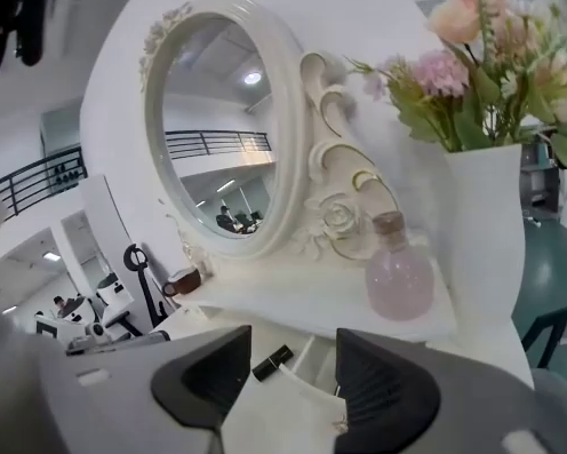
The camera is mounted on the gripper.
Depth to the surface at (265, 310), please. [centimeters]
I'd estimate 26 centimeters.

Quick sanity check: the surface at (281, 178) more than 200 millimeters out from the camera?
yep

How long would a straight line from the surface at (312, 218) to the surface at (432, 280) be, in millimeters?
Close to 193 millimeters.

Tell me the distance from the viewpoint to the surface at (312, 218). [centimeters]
28 centimeters, roughly.

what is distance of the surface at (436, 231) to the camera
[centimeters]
I'd say 21 centimeters.

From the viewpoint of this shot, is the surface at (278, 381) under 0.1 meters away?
nope

